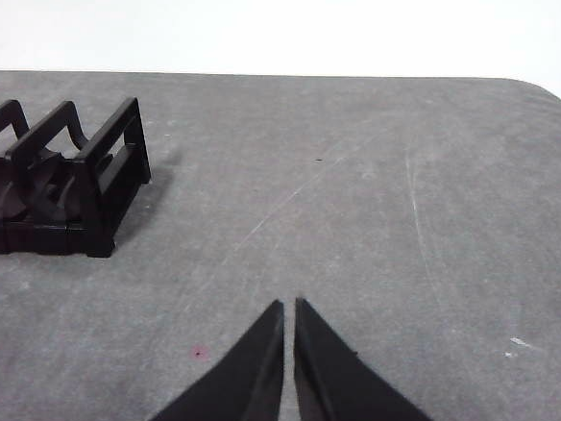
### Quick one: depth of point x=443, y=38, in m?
0.653

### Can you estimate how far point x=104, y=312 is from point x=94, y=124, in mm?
310

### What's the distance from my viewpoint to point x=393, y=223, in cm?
35.7

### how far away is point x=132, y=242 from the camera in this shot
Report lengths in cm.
32.9

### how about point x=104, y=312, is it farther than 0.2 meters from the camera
Yep

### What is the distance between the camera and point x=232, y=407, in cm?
7.2

